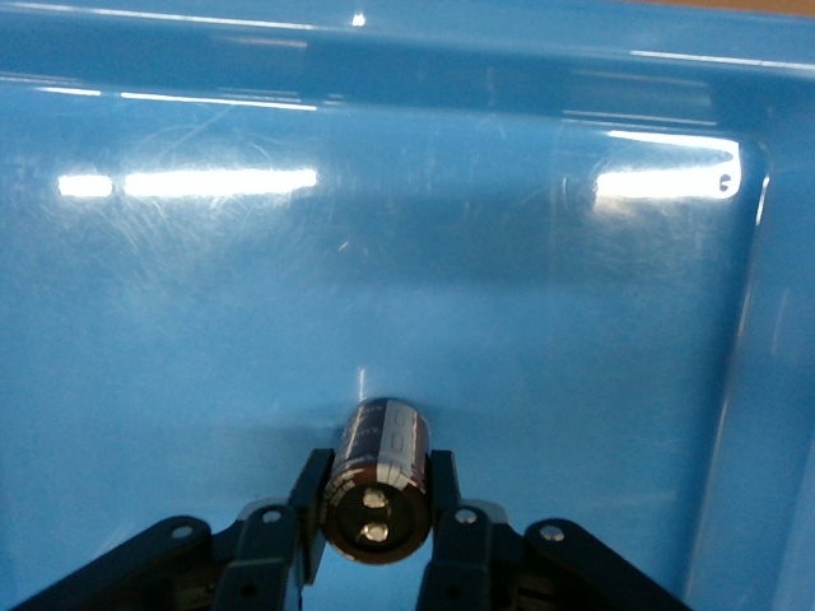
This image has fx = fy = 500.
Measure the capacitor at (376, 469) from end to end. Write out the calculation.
Real span ≈ 5.2 cm
Opposite edges: (376, 399), (376, 564)
Span in the image = 564 - 399 = 165 px
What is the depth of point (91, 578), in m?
0.094
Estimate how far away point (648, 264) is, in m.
0.168
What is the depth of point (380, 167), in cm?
15.7
